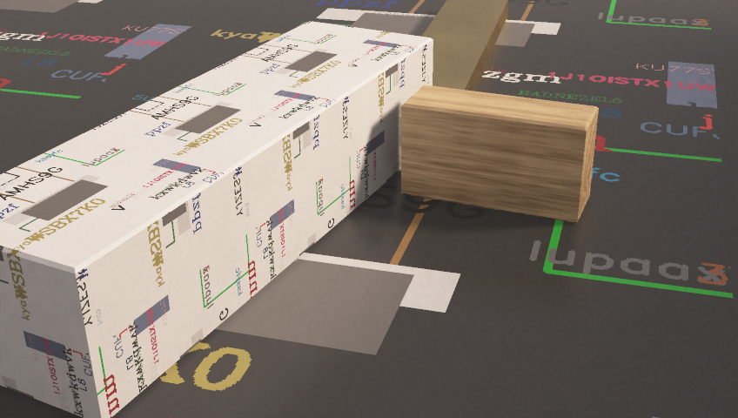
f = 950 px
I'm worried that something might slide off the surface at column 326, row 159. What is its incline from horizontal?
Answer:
90 degrees
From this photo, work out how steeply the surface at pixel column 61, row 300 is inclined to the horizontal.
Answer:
90 degrees
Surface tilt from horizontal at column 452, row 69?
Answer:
0 degrees
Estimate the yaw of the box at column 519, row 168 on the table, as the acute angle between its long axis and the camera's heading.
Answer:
67 degrees
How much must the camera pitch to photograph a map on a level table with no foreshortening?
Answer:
63 degrees
